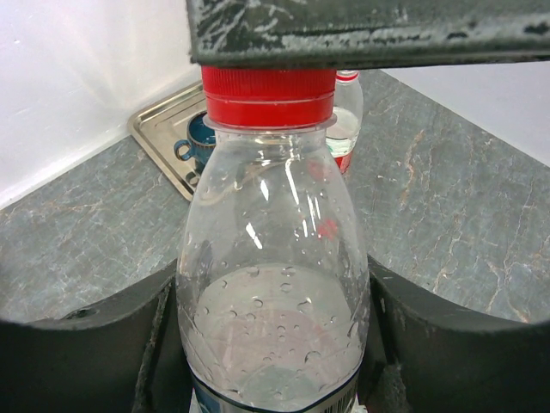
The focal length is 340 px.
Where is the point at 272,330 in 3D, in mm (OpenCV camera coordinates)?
(-2, 29, 80)

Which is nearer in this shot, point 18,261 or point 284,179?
point 284,179

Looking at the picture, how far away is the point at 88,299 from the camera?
457 millimetres

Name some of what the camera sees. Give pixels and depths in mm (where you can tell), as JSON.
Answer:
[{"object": "red label", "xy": [344, 162]}, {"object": "red bottle cap", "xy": [268, 96], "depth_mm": 72}, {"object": "blue cup", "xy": [199, 142], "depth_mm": 521}, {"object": "clear bottle", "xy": [273, 285]}, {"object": "metal tray", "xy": [159, 129], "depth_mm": 623}]

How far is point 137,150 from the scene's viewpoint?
59.9 centimetres

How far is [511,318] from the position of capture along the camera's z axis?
0.44m

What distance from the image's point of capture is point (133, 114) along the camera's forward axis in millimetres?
634

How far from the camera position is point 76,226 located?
51.7 cm

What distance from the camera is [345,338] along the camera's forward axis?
8.6cm

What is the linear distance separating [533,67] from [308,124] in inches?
25.94

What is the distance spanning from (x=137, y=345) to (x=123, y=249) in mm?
469

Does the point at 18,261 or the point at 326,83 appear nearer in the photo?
the point at 326,83

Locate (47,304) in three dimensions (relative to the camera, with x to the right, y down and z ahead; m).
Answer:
(-0.317, 0.132, 0.454)

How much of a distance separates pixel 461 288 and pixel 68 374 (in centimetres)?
50.8

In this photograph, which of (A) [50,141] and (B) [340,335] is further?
(A) [50,141]

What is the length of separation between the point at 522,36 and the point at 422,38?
0.040 ft

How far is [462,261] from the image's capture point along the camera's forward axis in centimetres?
48.5

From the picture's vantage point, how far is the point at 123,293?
0.297ft
